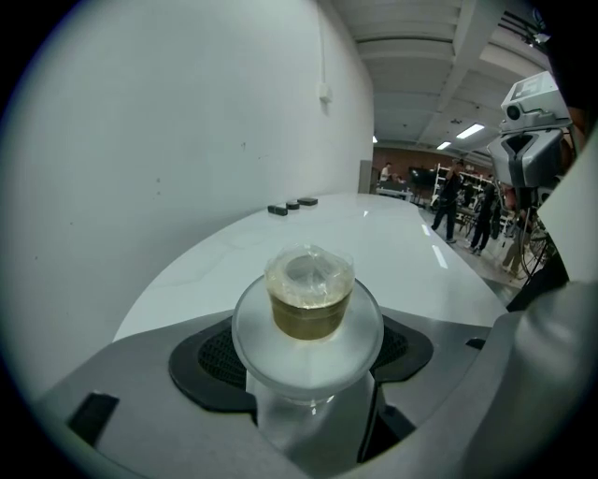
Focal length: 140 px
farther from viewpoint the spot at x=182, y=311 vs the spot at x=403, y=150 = spot at x=403, y=150
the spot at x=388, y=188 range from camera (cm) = 389.3
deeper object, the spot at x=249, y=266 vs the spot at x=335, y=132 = spot at x=335, y=132
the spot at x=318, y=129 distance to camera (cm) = 65.1
